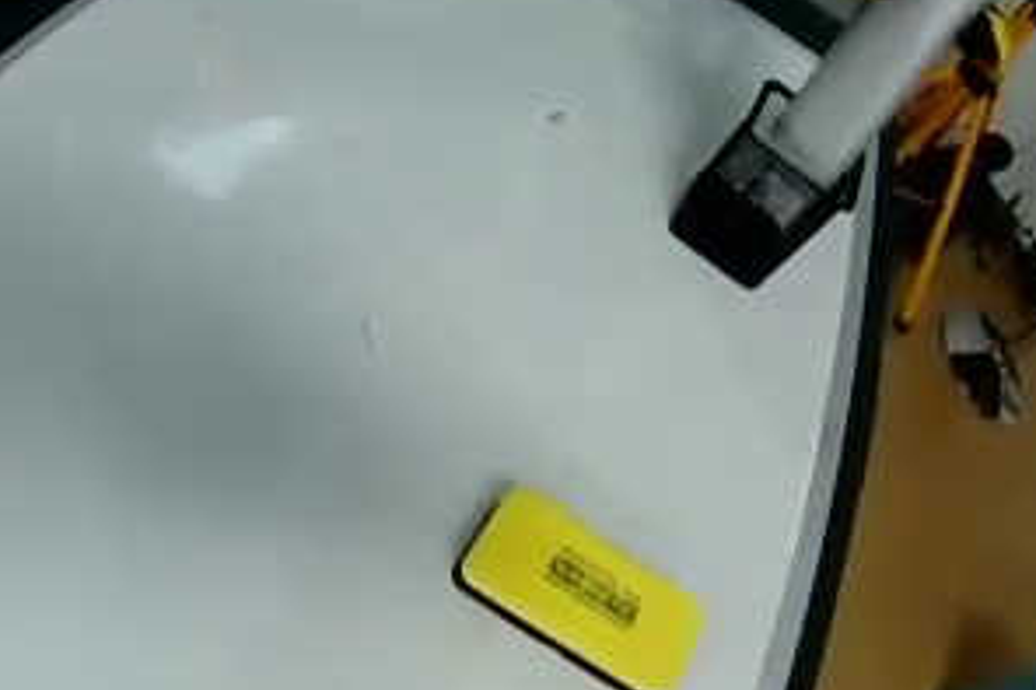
What's the z-distance of the yellow eraser at (565, 586) from the camera? (Unit: cm) Leave out the unit. -> 31.5
For a two-finger grasp, how wide is the yellow eraser at (565, 586)? (Unit: cm) Leave out the unit. -> 5.2
